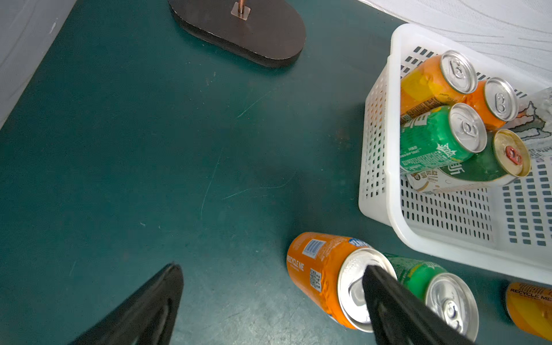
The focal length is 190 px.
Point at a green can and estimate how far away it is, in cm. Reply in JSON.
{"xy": [443, 137], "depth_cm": 20.7}
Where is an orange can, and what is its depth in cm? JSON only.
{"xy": [328, 260], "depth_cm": 15.8}
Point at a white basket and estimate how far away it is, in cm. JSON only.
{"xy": [487, 229], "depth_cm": 32.7}
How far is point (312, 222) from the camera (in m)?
0.266
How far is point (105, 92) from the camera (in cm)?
24.4
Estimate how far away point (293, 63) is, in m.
0.320
